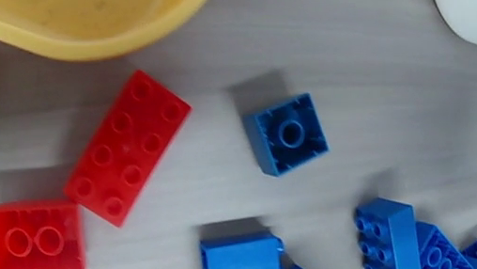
What's the minimum gripper opening that fits around the blue brick located at (284, 133)? Reply in plain English.
My estimate is 1.4 inches.
